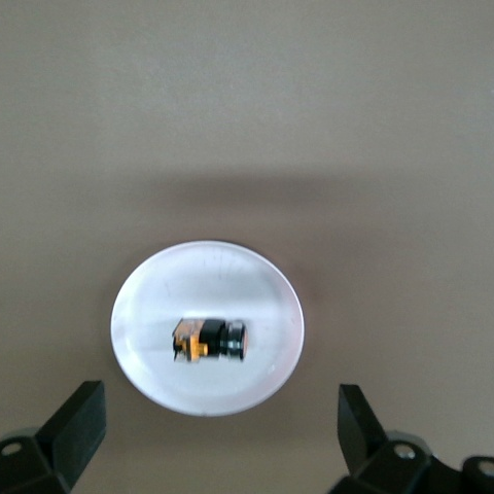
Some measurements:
Q1. What forward advance puts the fingertips level with the small white plate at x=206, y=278?
[a] 106 millimetres
[b] 24 millimetres
[c] 50 millimetres
[d] 224 millimetres
A1. d

Q2. What would it take, sideways and vertically, for the arm to point at the small white plate?
[a] left by 31 millimetres, up by 5 millimetres
[b] right by 31 millimetres, up by 5 millimetres
A2. a

